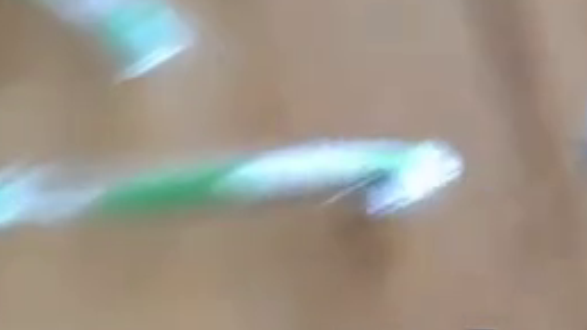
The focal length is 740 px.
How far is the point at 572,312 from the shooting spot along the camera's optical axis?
26.3 centimetres

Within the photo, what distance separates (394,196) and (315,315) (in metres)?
0.055

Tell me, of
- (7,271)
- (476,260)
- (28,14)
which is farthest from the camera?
(28,14)

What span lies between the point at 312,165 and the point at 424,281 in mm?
62

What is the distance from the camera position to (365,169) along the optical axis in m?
0.285

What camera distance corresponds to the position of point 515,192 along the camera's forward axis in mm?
278

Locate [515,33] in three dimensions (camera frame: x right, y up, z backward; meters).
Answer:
(0.090, 0.053, -0.295)

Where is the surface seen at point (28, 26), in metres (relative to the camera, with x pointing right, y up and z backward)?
(-0.107, 0.056, -0.322)

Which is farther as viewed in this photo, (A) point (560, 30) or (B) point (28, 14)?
(B) point (28, 14)

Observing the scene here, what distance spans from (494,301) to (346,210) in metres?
0.066

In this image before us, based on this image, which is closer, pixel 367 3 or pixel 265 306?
pixel 265 306

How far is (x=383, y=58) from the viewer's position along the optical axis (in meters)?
0.299

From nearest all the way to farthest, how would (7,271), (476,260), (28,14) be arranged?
(476,260) → (7,271) → (28,14)

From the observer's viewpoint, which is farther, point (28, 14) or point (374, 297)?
point (28, 14)

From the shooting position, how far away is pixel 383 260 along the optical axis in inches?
10.93

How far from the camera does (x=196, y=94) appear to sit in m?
0.305

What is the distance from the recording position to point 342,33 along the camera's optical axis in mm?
304

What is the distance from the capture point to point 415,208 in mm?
281

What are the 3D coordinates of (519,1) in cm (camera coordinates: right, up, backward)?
(9.3, 6.7, -29.8)

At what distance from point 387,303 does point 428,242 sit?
0.028 meters

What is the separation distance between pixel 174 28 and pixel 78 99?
4.8 cm

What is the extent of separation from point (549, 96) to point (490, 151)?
0.108 feet

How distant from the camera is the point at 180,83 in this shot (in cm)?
30.7
